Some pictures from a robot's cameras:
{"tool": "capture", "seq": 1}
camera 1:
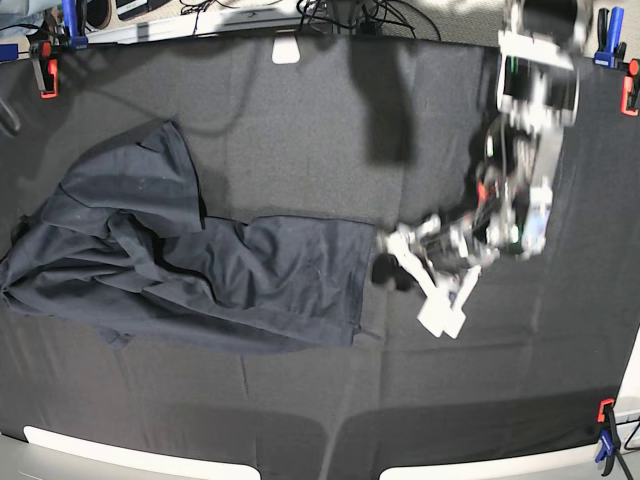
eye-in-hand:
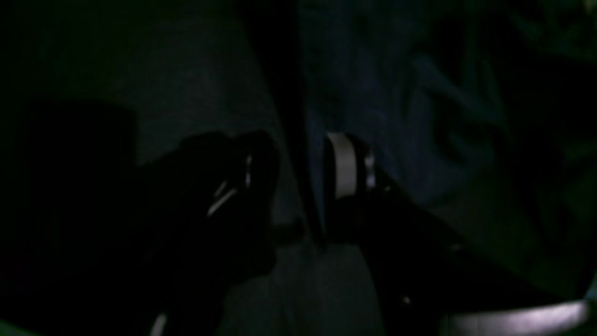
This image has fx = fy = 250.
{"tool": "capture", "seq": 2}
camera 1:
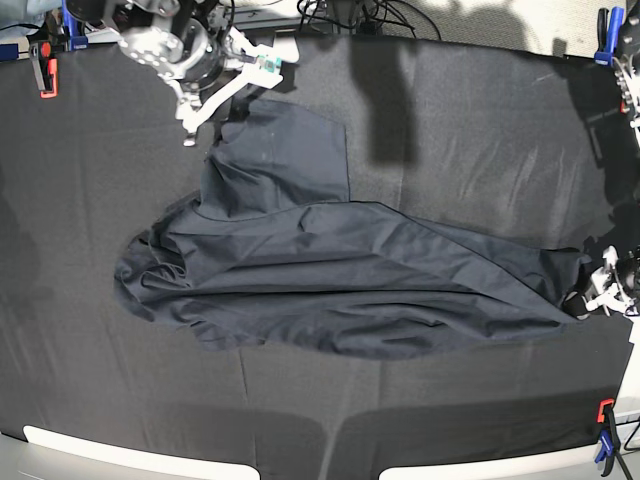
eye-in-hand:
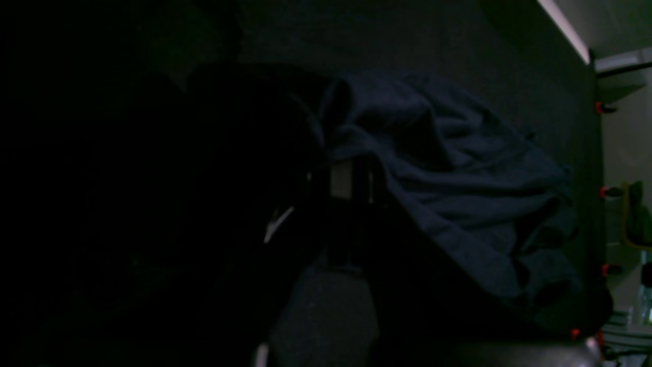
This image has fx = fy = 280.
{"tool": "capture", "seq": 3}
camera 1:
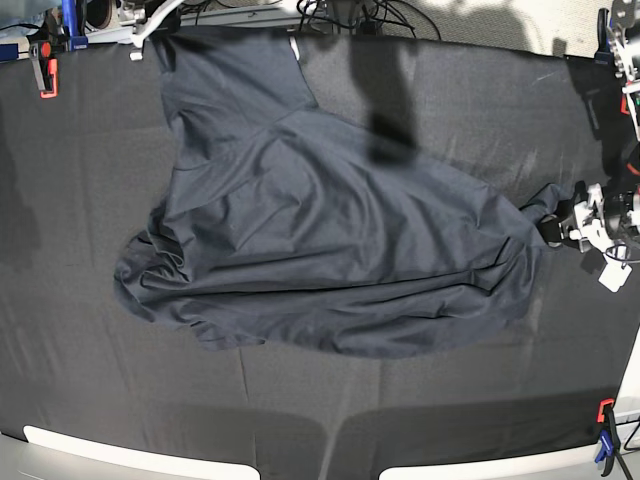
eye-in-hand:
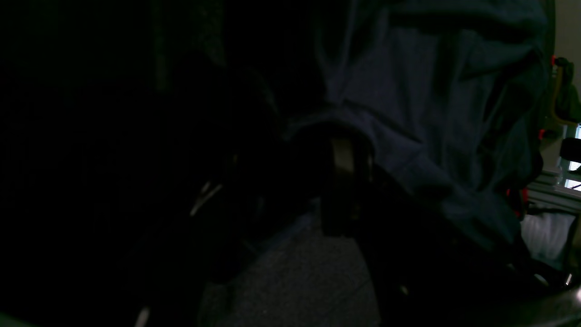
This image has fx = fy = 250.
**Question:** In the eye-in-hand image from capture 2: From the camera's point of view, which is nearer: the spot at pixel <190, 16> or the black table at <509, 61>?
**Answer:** spot at pixel <190, 16>

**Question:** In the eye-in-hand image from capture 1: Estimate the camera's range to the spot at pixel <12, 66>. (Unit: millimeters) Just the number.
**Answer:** 105

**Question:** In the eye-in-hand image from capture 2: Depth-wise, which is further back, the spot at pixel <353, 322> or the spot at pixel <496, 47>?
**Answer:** spot at pixel <496, 47>

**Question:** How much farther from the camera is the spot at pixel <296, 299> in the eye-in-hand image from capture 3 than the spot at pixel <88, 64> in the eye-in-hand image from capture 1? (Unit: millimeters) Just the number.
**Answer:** 60

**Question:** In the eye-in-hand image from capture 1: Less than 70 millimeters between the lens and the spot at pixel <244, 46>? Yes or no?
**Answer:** no

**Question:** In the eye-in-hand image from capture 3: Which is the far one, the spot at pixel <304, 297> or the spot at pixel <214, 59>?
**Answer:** spot at pixel <304, 297>

